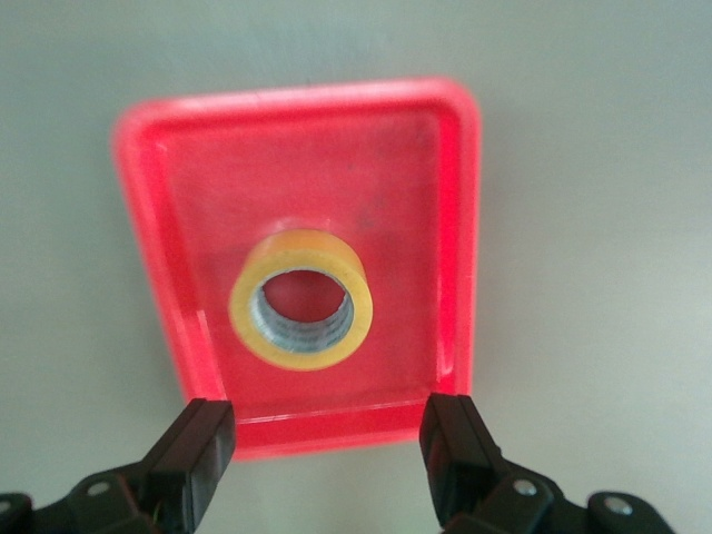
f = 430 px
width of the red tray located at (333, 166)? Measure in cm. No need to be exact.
27 centimetres
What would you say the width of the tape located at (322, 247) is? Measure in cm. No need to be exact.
11 centimetres
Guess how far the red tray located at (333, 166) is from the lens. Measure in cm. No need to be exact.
35 centimetres
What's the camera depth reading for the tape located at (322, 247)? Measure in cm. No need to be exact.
33 centimetres
